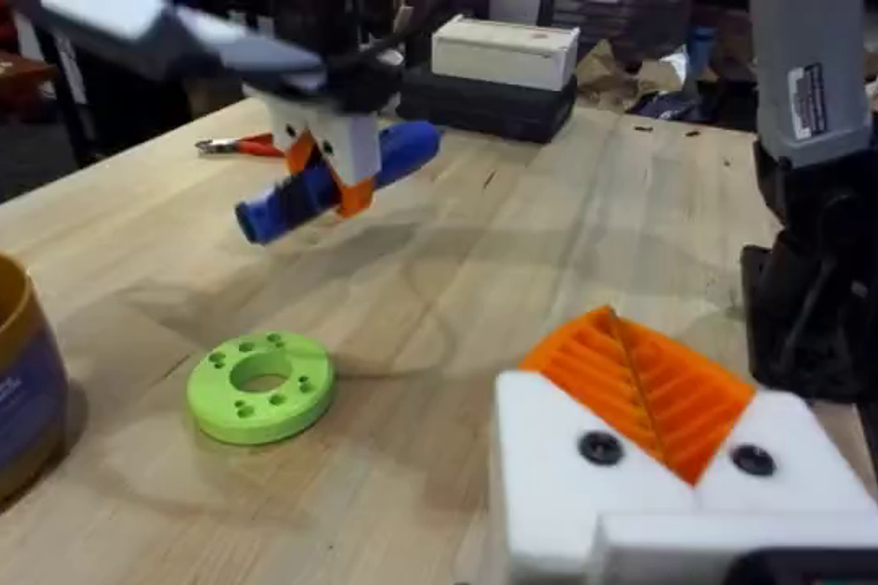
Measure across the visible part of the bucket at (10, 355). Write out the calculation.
Real span ≈ 12.9 cm
Edges: (10, 257), (10, 498)
Span in pixels = 498 - 257 = 241 px
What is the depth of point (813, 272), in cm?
43.0
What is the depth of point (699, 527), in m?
0.086
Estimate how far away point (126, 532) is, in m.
0.304
